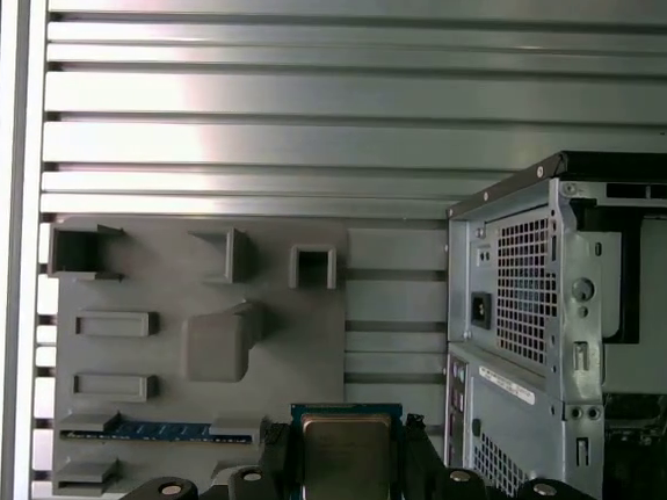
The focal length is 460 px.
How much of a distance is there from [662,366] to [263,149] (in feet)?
0.931

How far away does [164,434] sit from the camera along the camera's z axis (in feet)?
1.048

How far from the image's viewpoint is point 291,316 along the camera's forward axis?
34.6cm

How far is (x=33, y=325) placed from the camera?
0.346m

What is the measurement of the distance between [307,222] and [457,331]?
140mm

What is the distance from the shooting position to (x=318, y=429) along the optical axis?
0.148 metres

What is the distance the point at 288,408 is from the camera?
34.3 centimetres

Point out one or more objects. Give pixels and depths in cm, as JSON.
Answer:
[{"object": "cpu", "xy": [346, 459], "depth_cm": 14.8}]

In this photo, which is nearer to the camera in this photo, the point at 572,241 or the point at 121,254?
the point at 572,241

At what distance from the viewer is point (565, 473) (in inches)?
7.15

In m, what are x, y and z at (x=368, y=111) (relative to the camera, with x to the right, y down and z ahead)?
(0.027, -0.108, 0.364)

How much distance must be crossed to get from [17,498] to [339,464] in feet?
1.095

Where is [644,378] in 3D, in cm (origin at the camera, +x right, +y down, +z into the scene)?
(13.5, 5.6, 20.0)

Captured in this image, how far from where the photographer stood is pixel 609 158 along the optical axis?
19.0 cm

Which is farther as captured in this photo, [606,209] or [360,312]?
[360,312]

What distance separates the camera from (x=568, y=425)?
18.3 centimetres

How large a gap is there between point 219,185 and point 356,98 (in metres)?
0.127
